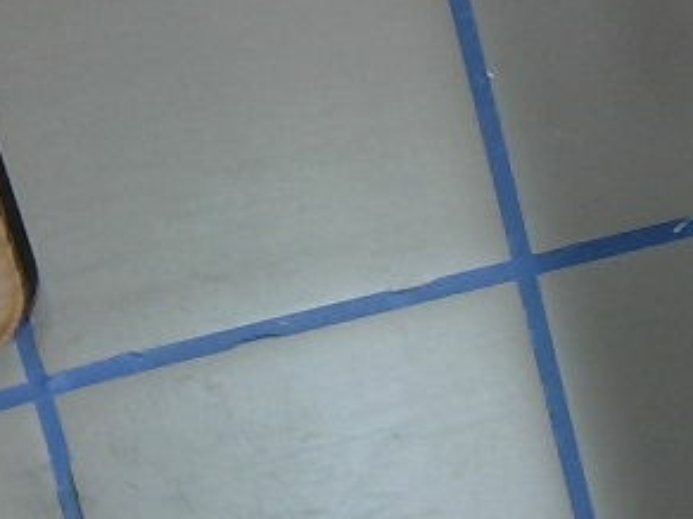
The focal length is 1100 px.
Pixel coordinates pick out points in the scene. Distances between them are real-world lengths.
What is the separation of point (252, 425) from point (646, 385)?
0.625 ft

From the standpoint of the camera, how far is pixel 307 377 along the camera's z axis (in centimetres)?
53.8

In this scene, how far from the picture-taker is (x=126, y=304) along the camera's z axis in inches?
21.45

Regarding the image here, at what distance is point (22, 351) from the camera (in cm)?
55.5

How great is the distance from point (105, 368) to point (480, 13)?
0.817 ft

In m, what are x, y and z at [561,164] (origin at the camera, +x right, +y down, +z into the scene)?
(0.101, -0.044, 0.507)

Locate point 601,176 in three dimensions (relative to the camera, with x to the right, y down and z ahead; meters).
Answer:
(0.119, -0.039, 0.505)

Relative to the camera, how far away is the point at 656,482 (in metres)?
0.521

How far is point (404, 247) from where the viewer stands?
20.57 inches

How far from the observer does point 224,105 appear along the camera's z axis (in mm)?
525

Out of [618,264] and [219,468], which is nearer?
[618,264]

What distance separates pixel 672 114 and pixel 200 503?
0.295 metres

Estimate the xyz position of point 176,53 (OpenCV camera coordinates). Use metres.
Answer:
(-0.080, -0.098, 0.525)

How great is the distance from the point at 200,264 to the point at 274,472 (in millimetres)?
108

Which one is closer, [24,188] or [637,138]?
[637,138]

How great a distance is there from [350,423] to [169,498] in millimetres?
97

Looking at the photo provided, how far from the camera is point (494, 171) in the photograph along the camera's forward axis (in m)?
0.512

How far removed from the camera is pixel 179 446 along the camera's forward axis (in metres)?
0.551

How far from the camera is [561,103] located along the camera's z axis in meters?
0.503

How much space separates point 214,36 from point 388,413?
0.198 m
